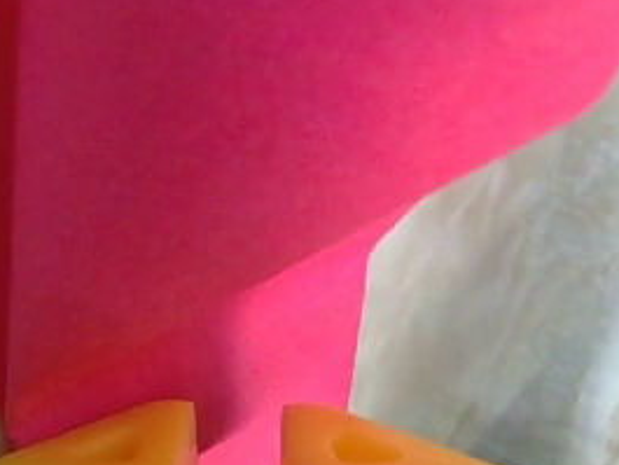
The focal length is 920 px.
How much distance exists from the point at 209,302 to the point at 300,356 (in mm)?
18

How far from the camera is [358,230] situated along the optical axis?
106 mm

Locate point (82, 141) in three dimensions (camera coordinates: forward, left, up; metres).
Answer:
(0.073, 0.018, 0.007)

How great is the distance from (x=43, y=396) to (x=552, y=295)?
0.121 metres

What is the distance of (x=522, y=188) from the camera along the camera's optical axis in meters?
0.155

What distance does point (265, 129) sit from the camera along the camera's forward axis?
3.44 inches

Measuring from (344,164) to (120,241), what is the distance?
0.029m

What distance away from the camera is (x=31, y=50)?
67 mm

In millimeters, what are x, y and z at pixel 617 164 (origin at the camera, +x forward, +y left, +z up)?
(190, -62, 14)

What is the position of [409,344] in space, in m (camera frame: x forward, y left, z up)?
(0.139, -0.014, -0.016)

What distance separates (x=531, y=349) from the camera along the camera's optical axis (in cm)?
17.8

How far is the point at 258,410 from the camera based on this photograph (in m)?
0.101

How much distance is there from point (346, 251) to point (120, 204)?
0.035 metres

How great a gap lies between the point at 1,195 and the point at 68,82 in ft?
0.033

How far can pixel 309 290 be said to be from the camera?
0.333 feet

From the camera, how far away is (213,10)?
0.078 metres

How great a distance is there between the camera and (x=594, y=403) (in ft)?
0.715
